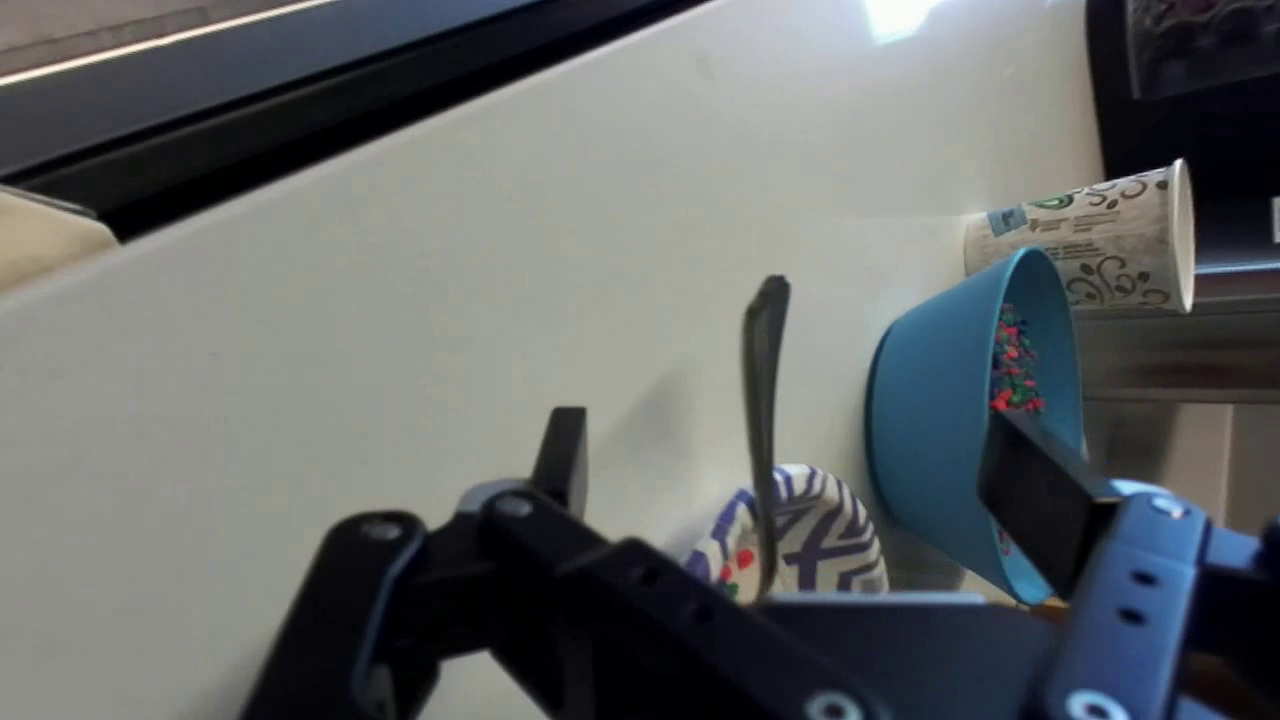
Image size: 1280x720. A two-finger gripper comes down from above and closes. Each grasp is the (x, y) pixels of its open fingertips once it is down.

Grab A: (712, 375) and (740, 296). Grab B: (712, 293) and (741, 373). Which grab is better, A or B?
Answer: B

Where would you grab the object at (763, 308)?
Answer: [[729, 269], [758, 364]]

